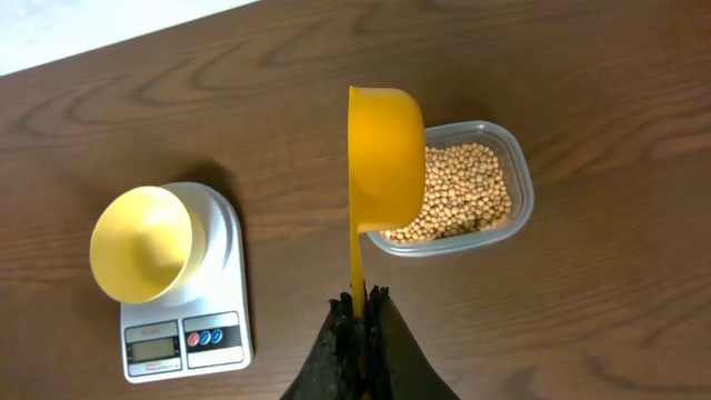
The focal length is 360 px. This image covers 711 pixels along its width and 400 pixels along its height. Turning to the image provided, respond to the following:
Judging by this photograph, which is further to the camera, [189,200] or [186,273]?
[189,200]

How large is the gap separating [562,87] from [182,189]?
463mm

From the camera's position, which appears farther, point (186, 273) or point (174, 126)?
point (174, 126)

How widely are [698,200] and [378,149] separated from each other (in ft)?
1.43

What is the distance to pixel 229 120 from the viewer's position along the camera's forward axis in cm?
48.2

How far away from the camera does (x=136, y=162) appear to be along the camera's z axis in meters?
0.49

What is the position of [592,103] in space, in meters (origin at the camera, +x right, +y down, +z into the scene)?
(0.277, -0.108, 0.412)

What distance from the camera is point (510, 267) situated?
0.38 metres

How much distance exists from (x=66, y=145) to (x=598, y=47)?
2.369 ft

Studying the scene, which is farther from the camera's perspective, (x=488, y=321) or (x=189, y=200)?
(x=189, y=200)

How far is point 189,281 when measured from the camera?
0.39 meters

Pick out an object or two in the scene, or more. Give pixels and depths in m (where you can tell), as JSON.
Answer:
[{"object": "bright yellow scoop", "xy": [387, 150], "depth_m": 0.107}, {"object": "pale-yellow bowl", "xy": [141, 241], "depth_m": 0.407}, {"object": "white scale", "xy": [182, 322], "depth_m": 0.404}, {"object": "clear tub", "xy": [520, 182]}]

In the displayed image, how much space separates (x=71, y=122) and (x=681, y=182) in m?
0.78

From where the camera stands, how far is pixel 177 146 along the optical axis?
48.6 centimetres

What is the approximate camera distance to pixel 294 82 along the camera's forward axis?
1.572 feet

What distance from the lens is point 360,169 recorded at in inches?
4.15

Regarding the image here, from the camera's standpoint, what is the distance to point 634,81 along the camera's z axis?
410 mm

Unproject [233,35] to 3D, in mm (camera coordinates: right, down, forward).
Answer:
(-170, -234, 515)
